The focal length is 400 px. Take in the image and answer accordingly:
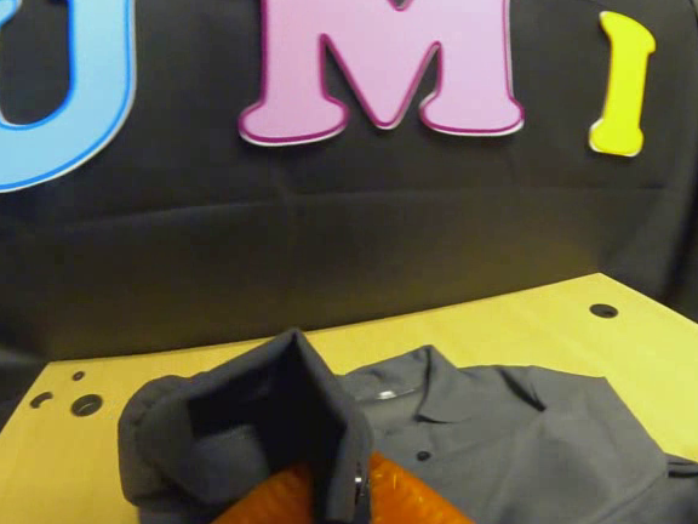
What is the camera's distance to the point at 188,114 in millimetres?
365

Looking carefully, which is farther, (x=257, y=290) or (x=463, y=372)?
(x=257, y=290)

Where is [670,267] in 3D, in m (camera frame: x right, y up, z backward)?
(0.776, 0.000, -0.698)

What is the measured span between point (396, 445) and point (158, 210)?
1.301ft

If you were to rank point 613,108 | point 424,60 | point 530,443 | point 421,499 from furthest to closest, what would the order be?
point 613,108, point 424,60, point 530,443, point 421,499

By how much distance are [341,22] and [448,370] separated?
48.1cm

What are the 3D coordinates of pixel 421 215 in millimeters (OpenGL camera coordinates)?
(96, 71, -508)

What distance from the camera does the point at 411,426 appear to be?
1.251 ft

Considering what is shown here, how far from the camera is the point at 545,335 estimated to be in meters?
0.532

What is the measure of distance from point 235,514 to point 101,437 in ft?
1.403

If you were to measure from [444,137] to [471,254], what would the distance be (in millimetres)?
207

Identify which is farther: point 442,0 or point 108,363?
point 108,363

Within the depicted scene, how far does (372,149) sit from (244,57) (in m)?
0.191

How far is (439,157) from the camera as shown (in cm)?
46.3

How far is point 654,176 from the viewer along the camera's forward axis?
568mm

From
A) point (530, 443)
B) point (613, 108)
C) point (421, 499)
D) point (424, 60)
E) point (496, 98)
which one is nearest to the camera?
point (421, 499)

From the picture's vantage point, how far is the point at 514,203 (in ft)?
1.708

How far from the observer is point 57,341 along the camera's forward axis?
1.588 ft

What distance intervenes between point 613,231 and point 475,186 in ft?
1.145

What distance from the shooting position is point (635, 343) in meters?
0.478

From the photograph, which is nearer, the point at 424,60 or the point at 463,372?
the point at 424,60

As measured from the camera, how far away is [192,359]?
534mm

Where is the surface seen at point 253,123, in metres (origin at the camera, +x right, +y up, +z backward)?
(-0.102, 0.171, -0.387)
